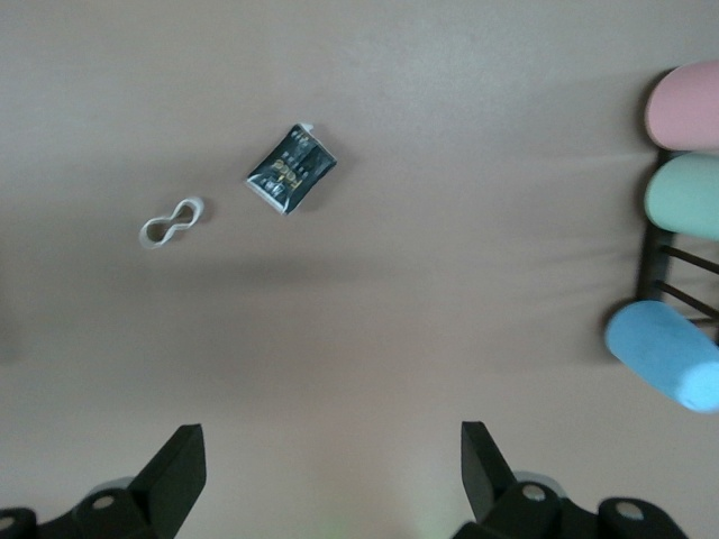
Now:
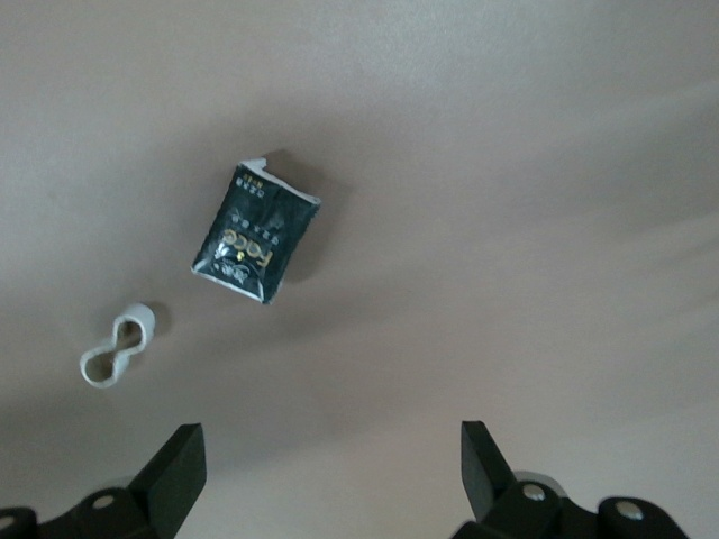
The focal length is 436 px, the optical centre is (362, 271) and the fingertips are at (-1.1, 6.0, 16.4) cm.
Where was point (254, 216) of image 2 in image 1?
[297, 156]
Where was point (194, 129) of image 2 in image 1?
[275, 95]
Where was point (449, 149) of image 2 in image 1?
[422, 154]
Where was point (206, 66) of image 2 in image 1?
[293, 61]
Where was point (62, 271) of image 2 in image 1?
[155, 159]
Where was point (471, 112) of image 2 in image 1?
[440, 136]
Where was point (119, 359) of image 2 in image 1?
[170, 230]
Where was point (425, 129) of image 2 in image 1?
[411, 138]
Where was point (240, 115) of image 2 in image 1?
[305, 96]
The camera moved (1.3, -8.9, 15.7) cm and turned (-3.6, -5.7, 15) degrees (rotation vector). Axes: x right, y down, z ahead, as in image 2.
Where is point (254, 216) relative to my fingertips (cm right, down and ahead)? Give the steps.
Match in image 1: (297, 156)
Lens distortion: small
Corrected for the turn = (297, 156) rotated by (3.6, 5.7, -15) degrees = (308, 144)
Disparity in y = 144 - 216 = -72 px
Pixels from centre = 144 - 271 = -127 px
Depth = (focal length * move down - pixels from centre * move ahead) / disparity = (436 * (-8.9) - (-127) * 15.7) / (-72) = (-3880.4 - (-1993.9)) / (-72) = -1886.5 / (-72) = 26.2 cm
Right of the camera = (x - centre x) * depth / focal length = (254 - 362) * 26.2 / 436 = -6.5 cm
Down from the camera = (y - centre y) * depth / focal length = (216 - 271) * 26.2 / 436 = -3.3 cm
From the fingertips = (right, down, depth) - fingertips = (-6.5, -3.3, 26.2) - (-1.1, 6.0, 16.4) = (-5.4, -9.3, 9.8) cm
Between the fingers? no
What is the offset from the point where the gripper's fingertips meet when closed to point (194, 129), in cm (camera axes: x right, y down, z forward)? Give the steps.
Match in image 1: (275, 95)
Lens distortion: small
Corrected for the turn = (275, 95) rotated by (3.6, 5.7, -15) degrees = (271, 90)
Disparity in x = 271 - 194 = 77 px
Pixels from centre = 271 - 362 = -91 px
Depth = (focal length * move right - pixels from centre * move ahead) / disparity = (436 * 1.3 - (-91) * 15.7) / 77 = (566.8 - (-1428.7)) / 77 = 1995.5 / 77 = 25.9 cm
Right of the camera = (x - centre x) * depth / focal length = (194 - 362) * 25.9 / 436 = -10.0 cm
Down from the camera = (y - centre y) * depth / focal length = (129 - 271) * 25.9 / 436 = -8.4 cm
From the fingertips = (right, down, depth) - fingertips = (-10.0, -8.4, 25.9) - (-1.1, 6.0, 16.4) = (-8.9, -14.4, 9.5) cm
Between the fingers? no
